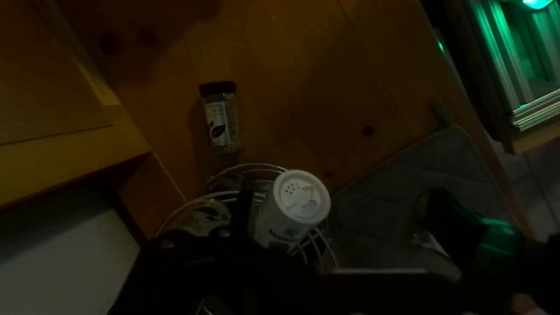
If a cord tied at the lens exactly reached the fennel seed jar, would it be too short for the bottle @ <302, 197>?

no

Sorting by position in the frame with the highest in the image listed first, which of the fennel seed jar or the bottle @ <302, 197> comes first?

the fennel seed jar

